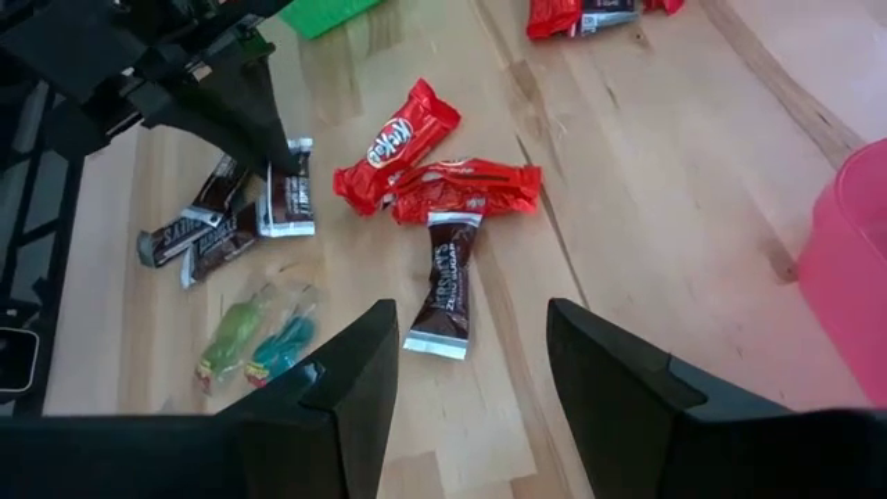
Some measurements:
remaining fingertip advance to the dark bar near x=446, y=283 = 0.109 meters
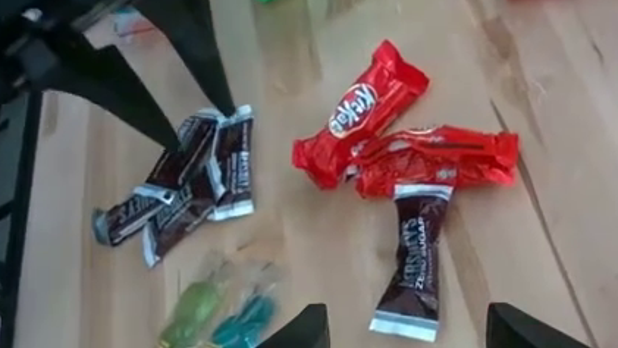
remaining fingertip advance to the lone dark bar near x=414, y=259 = 0.111 meters
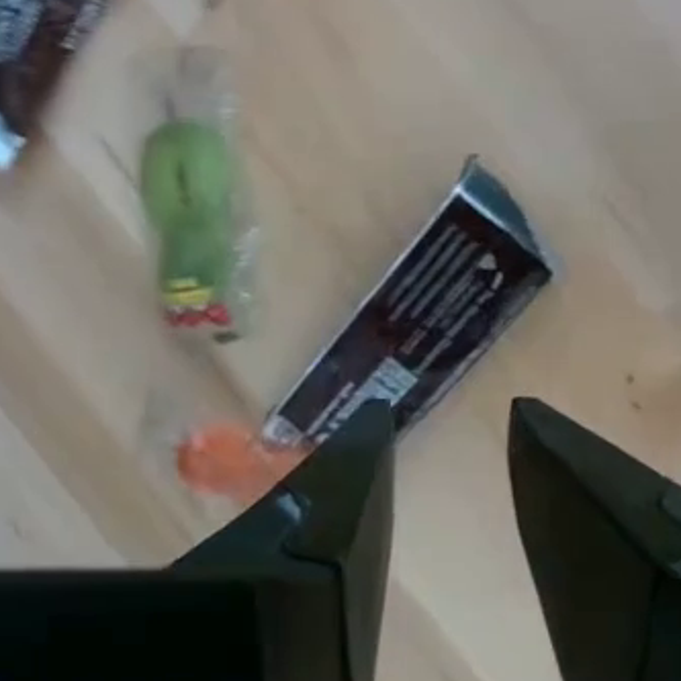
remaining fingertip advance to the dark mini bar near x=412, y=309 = 0.042 meters
